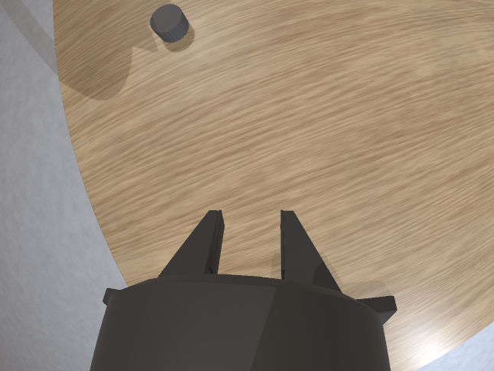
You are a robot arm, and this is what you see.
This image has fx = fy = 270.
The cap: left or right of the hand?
left
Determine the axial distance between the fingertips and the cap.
approximately 124 mm
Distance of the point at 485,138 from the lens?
approximately 191 mm
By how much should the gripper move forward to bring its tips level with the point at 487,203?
approximately 61 mm
